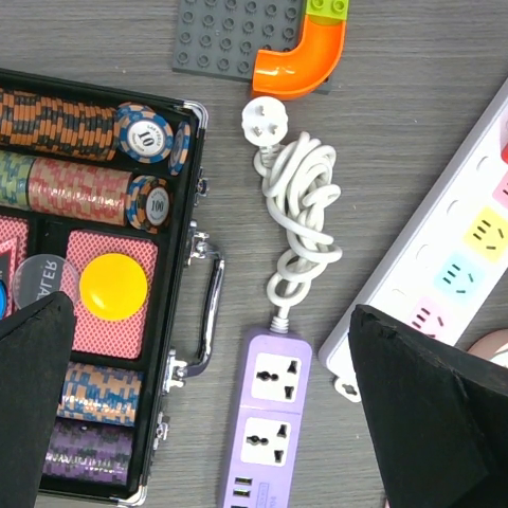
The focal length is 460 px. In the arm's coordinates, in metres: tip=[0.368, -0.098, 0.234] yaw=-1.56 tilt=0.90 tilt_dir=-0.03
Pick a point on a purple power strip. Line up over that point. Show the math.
Purple power strip: pixel (257, 476)
Going straight down, the gripper lands at: (199, 285)
Offset right in the image ≈ 0.044 m
Offset up in the image ≈ -0.143 m
Image right, in the arm's axes = (cos(yaw), sin(yaw)) = (cos(-1.56), sin(-1.56)) = (0.011, -1.000)
Image up, in the arm's axes = (-sin(yaw), cos(yaw)) = (1.000, 0.011)
Move = offset right × image right + offset up × image up = 0.044 × (0.011, -1.000) + (-0.143) × (1.000, 0.011) = (-0.143, -0.046) m
New position = tip + move = (0.368, -0.098) + (-0.143, -0.046) = (0.225, -0.144) m
Length of the move = √((-0.143)² + (-0.046)²) = 0.150 m
Lined up before moving (within 0.02 m)? 0.150 ≥ 0.02, so no
